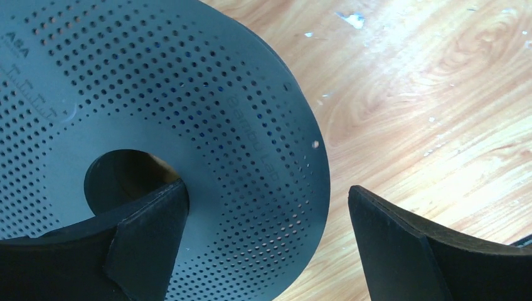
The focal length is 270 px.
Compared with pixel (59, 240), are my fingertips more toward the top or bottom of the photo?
top

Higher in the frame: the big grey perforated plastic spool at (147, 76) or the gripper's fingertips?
the big grey perforated plastic spool at (147, 76)

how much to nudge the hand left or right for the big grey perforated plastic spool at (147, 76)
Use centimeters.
left: 4.8 cm

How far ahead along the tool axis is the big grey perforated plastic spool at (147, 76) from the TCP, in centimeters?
0.9 cm

